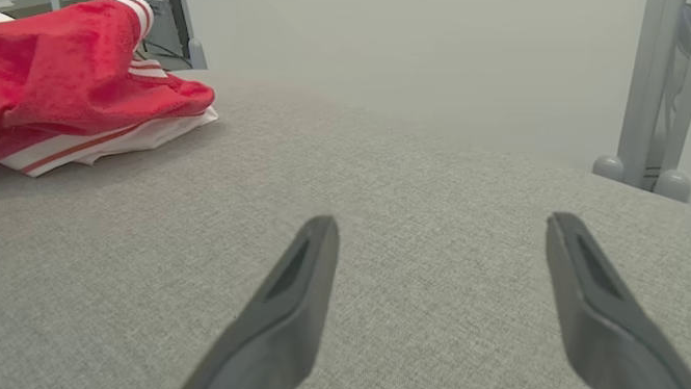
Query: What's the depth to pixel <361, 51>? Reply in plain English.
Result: Roughly 0.842 m from the viewpoint.
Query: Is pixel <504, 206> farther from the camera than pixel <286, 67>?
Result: no
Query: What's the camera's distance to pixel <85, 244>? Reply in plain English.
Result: 0.281 m from the camera.
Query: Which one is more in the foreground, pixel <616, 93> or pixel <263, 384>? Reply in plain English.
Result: Pixel <263, 384>.
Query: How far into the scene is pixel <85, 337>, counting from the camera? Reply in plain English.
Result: 0.223 m.
